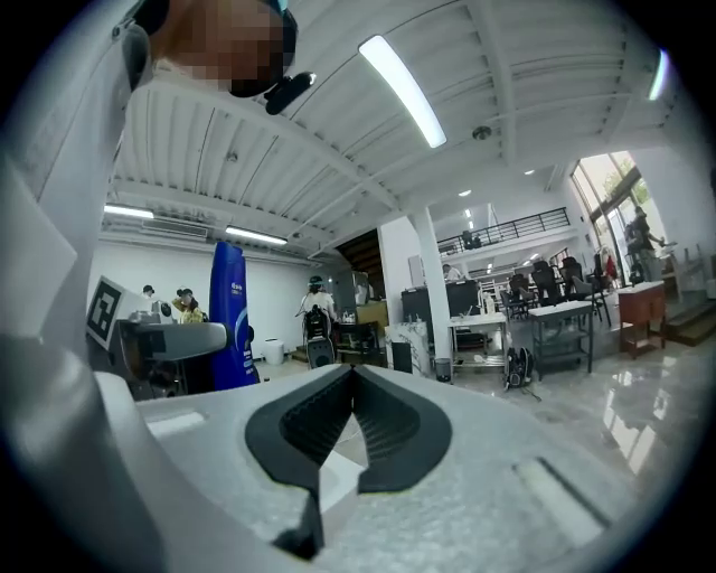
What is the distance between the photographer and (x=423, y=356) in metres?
2.006

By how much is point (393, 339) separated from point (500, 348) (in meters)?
1.509

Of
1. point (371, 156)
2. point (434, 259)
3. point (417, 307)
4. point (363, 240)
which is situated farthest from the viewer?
point (363, 240)

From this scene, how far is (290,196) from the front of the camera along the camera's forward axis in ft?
7.660

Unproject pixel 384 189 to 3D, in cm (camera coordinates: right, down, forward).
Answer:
(44.2, -143.9, 238.4)

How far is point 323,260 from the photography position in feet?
15.092

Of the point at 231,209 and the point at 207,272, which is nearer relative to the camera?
the point at 231,209

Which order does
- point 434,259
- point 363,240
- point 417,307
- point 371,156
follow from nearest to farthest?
point 371,156
point 434,259
point 417,307
point 363,240

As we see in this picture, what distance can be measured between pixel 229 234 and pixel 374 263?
11.305 feet

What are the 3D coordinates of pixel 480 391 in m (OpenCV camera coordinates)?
(1.361, 1.177, 1.404)

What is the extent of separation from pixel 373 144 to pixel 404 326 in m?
2.201

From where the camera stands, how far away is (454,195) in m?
2.132

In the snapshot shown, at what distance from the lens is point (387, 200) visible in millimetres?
2447

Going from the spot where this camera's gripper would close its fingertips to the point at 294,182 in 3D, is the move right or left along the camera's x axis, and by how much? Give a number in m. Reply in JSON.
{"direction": "left", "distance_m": 0.836}

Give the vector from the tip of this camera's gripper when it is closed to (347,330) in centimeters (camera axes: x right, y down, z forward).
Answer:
(-12.3, 70.1, 251.0)

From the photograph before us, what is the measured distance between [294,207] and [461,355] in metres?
3.389

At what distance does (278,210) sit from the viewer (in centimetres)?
263.8

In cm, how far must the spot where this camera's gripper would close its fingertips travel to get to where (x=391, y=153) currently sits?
235.5

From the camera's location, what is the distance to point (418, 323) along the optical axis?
2082 mm

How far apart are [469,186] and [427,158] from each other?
748mm

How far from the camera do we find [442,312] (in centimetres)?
214.4

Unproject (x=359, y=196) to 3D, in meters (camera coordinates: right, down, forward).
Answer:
(0.067, -1.401, 2.546)

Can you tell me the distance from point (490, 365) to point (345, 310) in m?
2.702

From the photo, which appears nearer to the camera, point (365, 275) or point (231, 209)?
point (231, 209)

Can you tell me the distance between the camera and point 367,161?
73.23 inches

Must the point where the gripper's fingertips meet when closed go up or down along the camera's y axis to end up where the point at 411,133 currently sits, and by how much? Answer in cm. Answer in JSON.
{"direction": "up", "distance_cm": 169.6}
